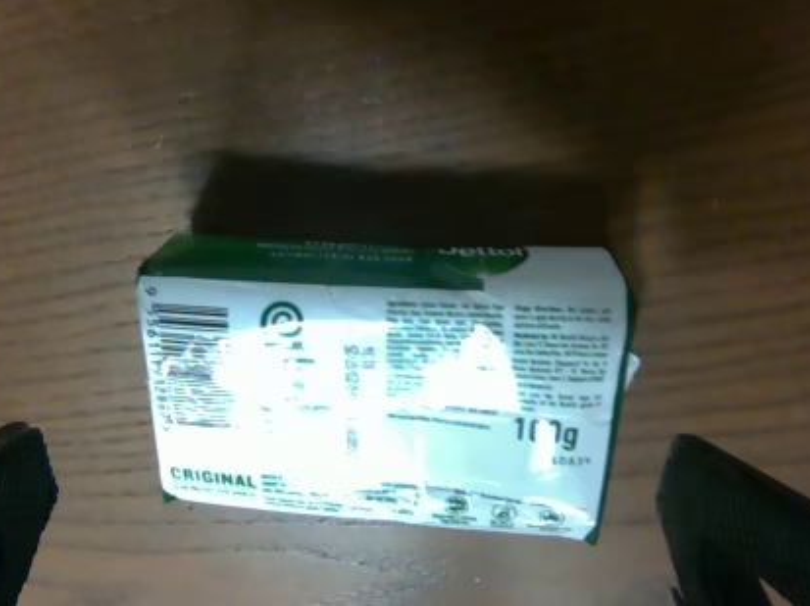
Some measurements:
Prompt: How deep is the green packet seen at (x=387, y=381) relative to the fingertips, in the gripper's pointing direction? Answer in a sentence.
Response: The approach-axis offset between the TCP and the green packet seen at (x=387, y=381) is 2.2 cm.

